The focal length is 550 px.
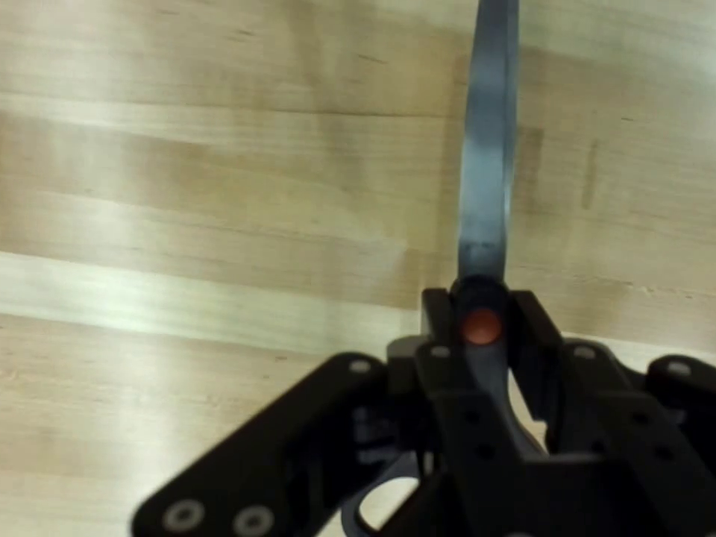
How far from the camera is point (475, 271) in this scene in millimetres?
158

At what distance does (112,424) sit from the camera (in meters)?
0.24

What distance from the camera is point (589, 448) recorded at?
0.336 ft

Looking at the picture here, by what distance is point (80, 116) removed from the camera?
0.643 feet

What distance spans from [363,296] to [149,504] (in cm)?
14.4

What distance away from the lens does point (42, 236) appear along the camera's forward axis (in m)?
0.21

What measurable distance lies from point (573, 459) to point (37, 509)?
26.0cm

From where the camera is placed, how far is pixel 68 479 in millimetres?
253

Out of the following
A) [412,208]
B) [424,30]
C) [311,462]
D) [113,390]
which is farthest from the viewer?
[113,390]

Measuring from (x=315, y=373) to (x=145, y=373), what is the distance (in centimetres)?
14.2

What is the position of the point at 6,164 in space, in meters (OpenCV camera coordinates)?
(-0.125, -0.037, 0.202)

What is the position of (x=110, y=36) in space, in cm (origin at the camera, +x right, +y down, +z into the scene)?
(-8.2, -7.7, 18.6)

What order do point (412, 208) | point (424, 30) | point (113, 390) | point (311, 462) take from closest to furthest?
point (311, 462), point (424, 30), point (412, 208), point (113, 390)

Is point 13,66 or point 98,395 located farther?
point 98,395

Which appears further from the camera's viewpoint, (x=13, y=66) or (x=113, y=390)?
(x=113, y=390)

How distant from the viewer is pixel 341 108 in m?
0.20

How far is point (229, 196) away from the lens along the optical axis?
20.6cm

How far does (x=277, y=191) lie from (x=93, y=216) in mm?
69

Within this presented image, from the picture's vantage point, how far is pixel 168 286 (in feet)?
0.72

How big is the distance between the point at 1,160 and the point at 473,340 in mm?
177

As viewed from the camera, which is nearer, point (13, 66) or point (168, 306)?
point (13, 66)

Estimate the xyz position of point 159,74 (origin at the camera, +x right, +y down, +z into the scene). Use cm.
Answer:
(-6.8, -6.6, 19.1)
